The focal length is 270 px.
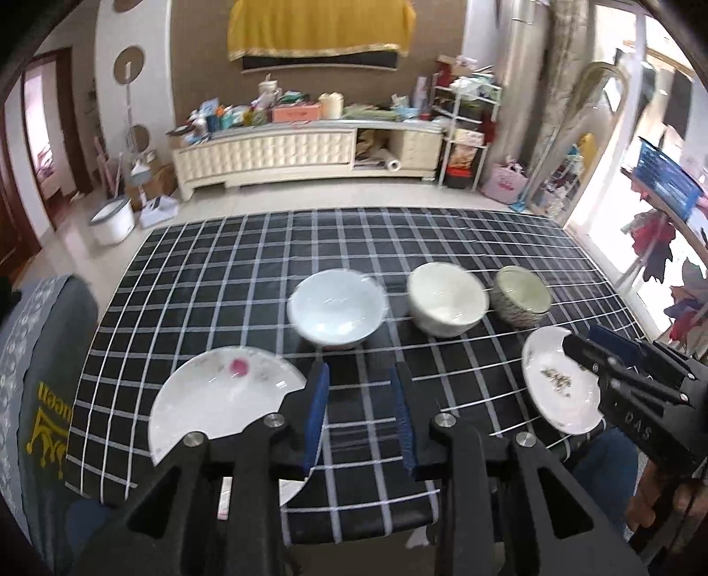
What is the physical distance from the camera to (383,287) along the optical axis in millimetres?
397

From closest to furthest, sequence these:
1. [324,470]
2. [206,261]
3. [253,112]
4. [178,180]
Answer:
[324,470]
[206,261]
[253,112]
[178,180]

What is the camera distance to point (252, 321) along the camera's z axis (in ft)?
1.112

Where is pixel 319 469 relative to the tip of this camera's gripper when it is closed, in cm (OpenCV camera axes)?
(-3.7, 13.1, 9.2)

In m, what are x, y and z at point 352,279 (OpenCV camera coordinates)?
(-0.007, -0.021, 0.336)

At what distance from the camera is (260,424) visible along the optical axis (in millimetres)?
73

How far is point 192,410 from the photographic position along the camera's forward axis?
0.224m

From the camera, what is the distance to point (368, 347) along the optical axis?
0.326m

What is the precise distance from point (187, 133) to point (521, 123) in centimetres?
207.7

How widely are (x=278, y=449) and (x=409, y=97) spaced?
200.4 cm

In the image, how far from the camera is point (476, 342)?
0.339 metres

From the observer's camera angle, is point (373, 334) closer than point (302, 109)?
Yes

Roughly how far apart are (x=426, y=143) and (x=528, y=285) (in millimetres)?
1453

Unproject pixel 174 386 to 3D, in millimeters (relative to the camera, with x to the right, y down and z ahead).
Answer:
(-191, 93, 224)

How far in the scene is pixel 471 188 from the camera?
1.671m

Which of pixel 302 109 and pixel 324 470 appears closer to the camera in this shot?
pixel 324 470

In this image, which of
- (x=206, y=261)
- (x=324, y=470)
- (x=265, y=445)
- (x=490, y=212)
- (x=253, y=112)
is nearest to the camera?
(x=265, y=445)

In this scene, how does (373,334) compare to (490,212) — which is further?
(490,212)

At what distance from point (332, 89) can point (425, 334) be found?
1707mm

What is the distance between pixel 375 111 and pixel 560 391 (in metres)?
1.568

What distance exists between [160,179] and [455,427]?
6.270 ft

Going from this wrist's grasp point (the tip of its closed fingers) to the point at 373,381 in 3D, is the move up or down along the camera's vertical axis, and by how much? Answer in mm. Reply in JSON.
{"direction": "down", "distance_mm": 60}

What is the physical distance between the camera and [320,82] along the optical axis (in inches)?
50.77

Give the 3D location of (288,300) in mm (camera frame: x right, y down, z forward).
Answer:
(-96, 4, 368)

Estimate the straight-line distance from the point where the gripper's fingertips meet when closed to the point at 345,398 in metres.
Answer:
0.166

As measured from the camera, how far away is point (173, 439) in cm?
19.4

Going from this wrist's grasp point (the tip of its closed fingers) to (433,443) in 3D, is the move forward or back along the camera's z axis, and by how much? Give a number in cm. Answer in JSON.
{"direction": "back", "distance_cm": 6.2}
